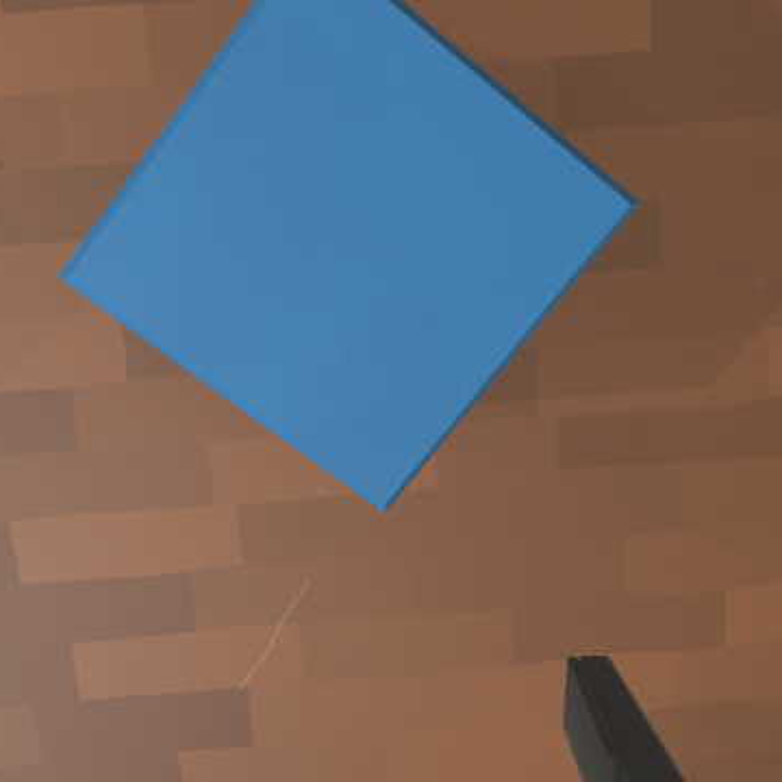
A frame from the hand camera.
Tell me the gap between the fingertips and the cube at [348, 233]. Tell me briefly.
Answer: 62 millimetres.
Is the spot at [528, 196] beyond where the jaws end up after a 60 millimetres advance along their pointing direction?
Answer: no
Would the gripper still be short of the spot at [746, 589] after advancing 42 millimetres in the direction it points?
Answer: yes
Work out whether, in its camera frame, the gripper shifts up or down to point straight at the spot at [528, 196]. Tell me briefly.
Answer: Nudge it up.
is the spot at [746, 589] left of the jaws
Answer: no
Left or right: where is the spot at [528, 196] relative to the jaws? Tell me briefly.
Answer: right
